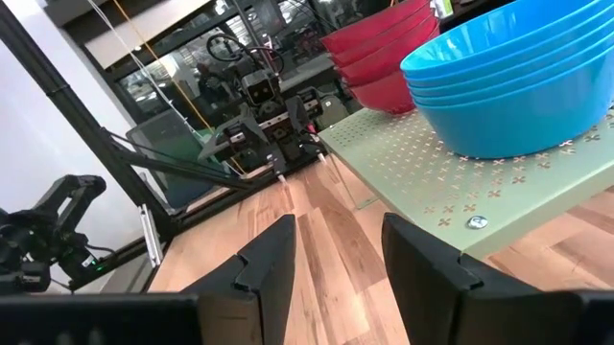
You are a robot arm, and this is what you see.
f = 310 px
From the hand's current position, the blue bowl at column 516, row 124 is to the right.
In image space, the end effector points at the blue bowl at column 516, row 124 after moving up.
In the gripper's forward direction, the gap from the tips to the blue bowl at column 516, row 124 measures 0.071 meters.
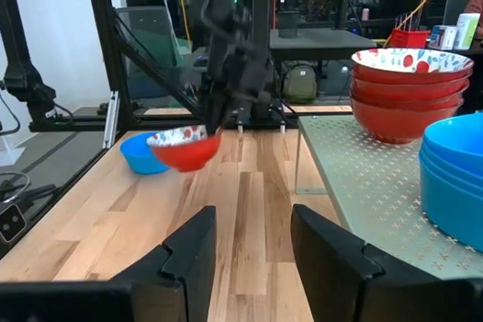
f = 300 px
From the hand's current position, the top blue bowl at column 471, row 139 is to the right.
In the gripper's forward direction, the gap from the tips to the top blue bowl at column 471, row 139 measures 0.134 meters.
